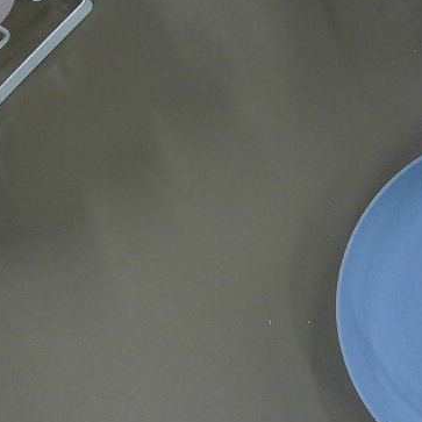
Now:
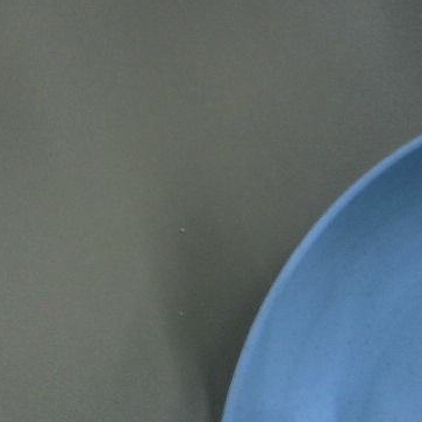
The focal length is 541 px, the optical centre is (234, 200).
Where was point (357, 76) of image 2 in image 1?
[415, 117]
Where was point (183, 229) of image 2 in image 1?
[331, 197]
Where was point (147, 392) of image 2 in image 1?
[318, 271]
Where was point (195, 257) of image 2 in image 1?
[338, 210]
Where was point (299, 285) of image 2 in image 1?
[387, 221]
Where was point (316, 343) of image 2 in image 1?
[396, 247]
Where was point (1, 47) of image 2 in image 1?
[244, 118]
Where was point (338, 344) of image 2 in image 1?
[407, 248]
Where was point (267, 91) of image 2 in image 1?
[369, 129]
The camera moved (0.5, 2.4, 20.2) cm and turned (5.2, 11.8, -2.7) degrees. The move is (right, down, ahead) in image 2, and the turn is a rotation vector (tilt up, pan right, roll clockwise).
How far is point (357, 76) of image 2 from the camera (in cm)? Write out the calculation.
Match in image 1: (415, 117)
Lens distortion: small
Without the rotation = (415, 117) rotated by (-5.2, -11.8, 2.7) degrees = (299, 175)
Shift in y = 175 − 76 = 99 px
Pixels from centre = 175 − 200 = -25 px
Depth = (focal length × move down − pixels from centre × move ahead) / shift = (541 × 2.4 − (-25) × 20.2) / 99 = (1298.4 − (-505)) / 99 = 1803.4 / 99 = 18.2 cm
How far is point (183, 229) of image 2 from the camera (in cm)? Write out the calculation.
Match in image 1: (331, 197)
Lens distortion: small
Without the rotation = (331, 197) rotated by (-5.2, -11.8, 2.7) degrees = (218, 248)
Shift in x = 218 − 183 = 35 px
Pixels from centre = 218 − 234 = -16 px
Depth = (focal length × move right − pixels from centre × move ahead) / shift = (541 × 0.5 − (-16) × 20.2) / 35 = (270.5 − (-323.2)) / 35 = 593.7 / 35 = 17.0 cm
